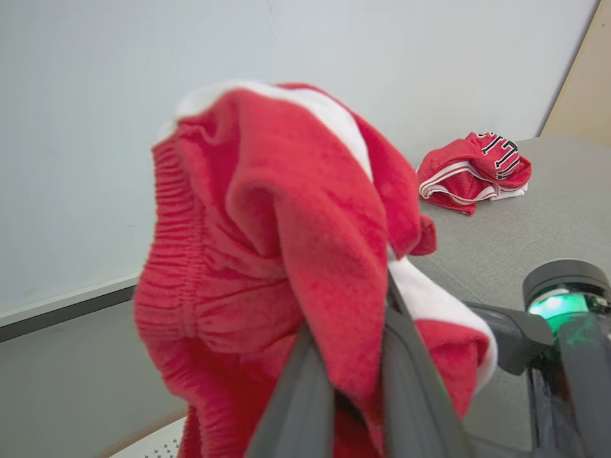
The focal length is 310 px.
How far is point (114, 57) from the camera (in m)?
0.487
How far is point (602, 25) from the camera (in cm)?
108.8
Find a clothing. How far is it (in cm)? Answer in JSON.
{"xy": [474, 170], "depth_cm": 51.4}
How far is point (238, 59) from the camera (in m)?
0.598
